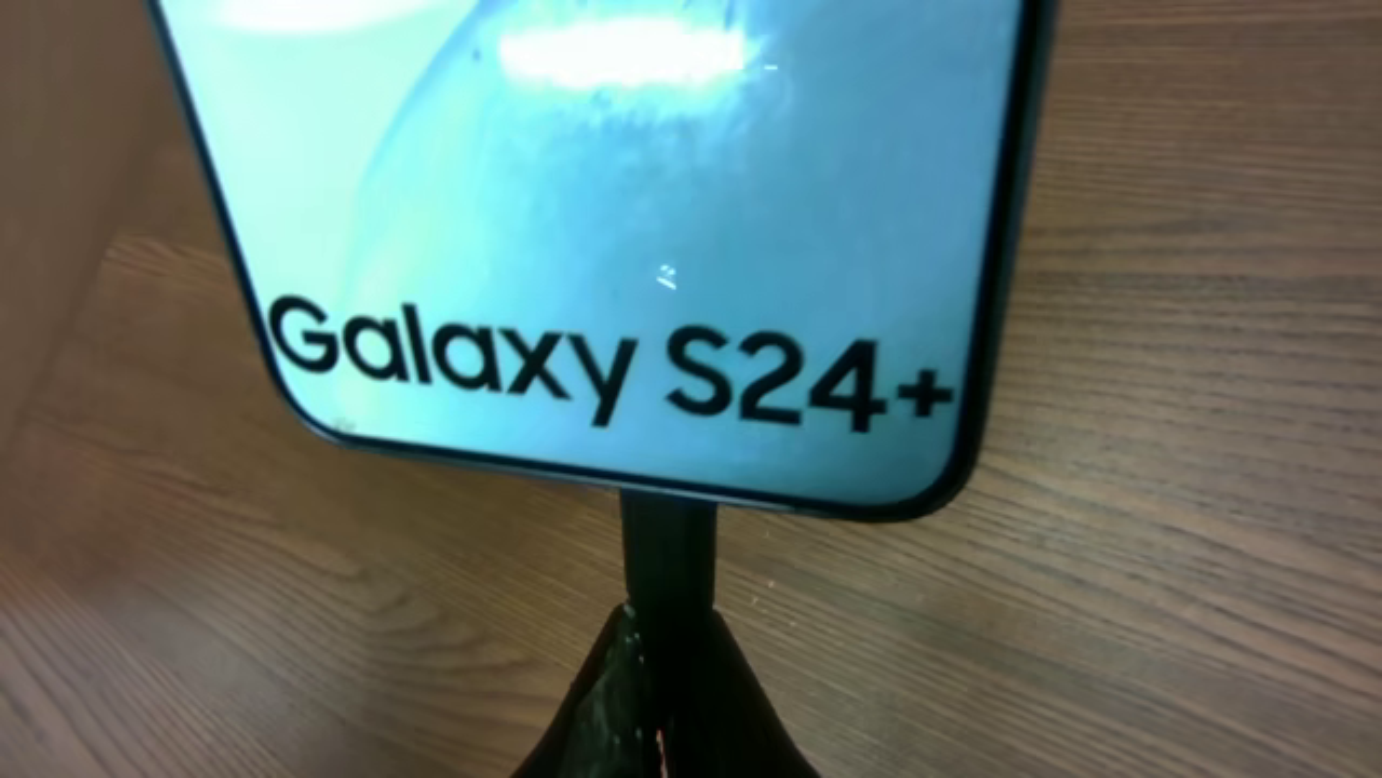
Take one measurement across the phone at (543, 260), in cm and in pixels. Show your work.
Real span ≈ 7.4 cm
Endpoints: (234, 260), (1009, 260)
Apparent span = 1009 − 234 = 775 px
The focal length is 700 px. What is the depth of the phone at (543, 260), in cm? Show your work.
Distance = focal length × real span / apparent span = 700 × 7.4 / 775 = 6.7 cm
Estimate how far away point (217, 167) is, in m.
0.07
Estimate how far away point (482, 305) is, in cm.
6.6
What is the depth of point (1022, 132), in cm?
5.2
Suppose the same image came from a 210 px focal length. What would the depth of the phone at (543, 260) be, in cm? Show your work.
Distance = focal length × real span / apparent span = 210 × 7.4 / 775 = 2.0 cm
